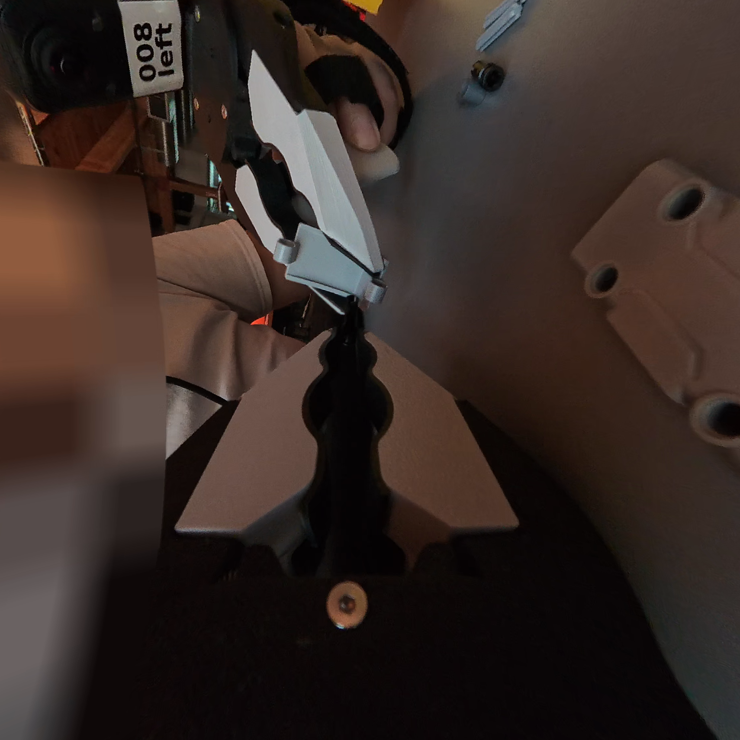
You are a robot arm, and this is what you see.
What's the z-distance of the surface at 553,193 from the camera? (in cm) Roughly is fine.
Around 10 cm.
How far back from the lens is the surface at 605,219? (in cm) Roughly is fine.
I'd say 7 cm.
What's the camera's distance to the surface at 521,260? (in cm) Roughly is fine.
Roughly 11 cm from the viewpoint.
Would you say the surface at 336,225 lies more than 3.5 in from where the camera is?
yes
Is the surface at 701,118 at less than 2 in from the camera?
no
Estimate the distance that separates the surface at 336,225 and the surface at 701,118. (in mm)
Straight line: 100 mm.
